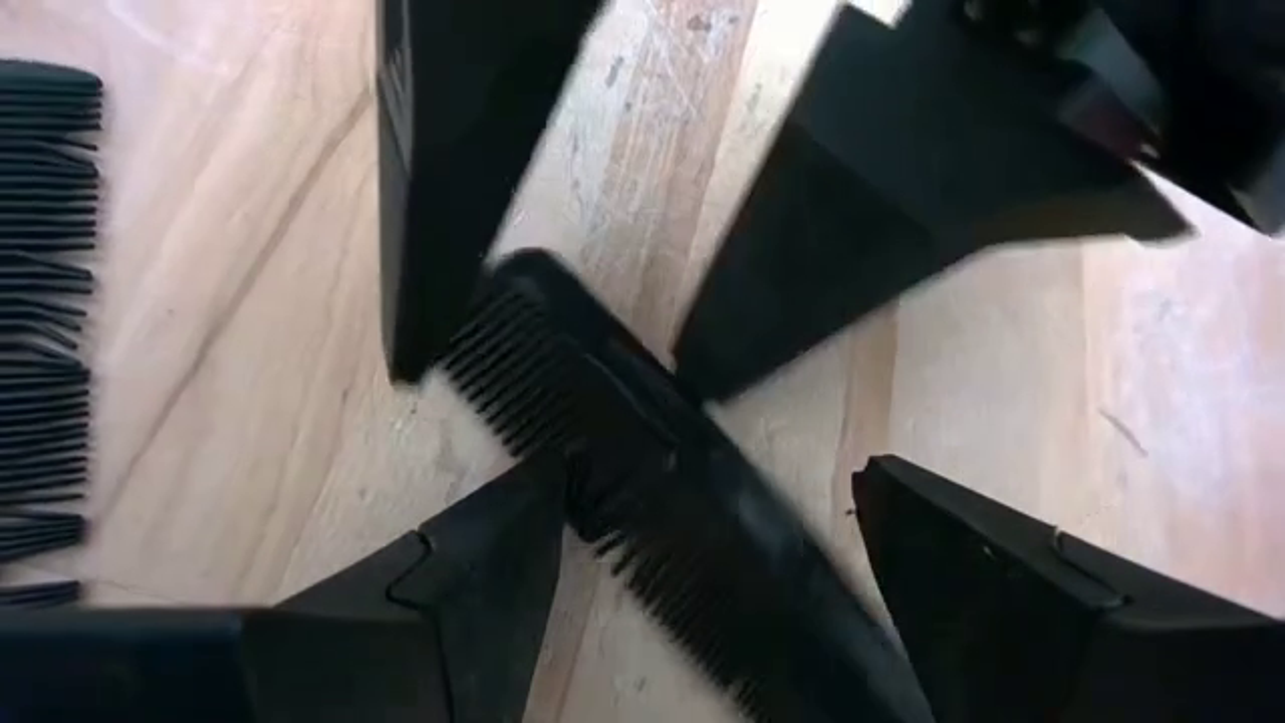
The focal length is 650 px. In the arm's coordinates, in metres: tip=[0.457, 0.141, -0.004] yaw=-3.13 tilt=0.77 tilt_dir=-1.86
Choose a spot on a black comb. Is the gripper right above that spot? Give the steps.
Black comb: at (675, 509)
Going straight down, the gripper lands at: (707, 475)
Offset right in the picture ≈ -0.008 m
Offset up in the picture ≈ -0.007 m
Picture right, in the arm's axes = (cos(yaw), sin(yaw)) = (cos(-3.13), sin(-3.13)) = (-1.000, -0.012)
Picture up, in the arm's axes = (-sin(yaw), cos(yaw)) = (0.012, -1.000)
Move = offset right × picture right + offset up × picture up = -0.008 × (-1.000, -0.012) + (-0.007) × (0.012, -1.000) = (0.008, 0.007) m
New position = tip + move = (0.457, 0.141) + (0.008, 0.007) = (0.465, 0.148) m
Length of the move = √(0.008² + 0.007²) = 0.011 m
Lined up (within 0.02 m)? 0.011 < 0.02, so yes
